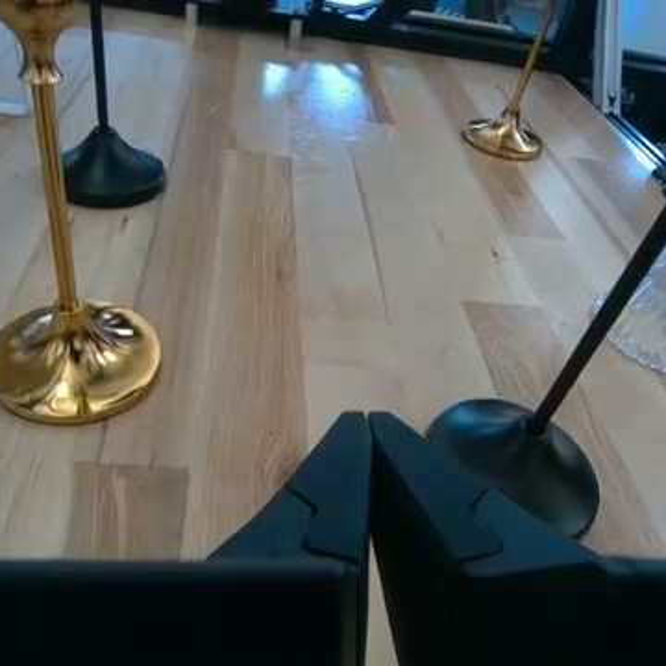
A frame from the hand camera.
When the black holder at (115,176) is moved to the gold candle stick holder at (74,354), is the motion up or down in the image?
down
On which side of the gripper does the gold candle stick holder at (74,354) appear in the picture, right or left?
left
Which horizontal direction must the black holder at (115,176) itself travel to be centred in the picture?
right
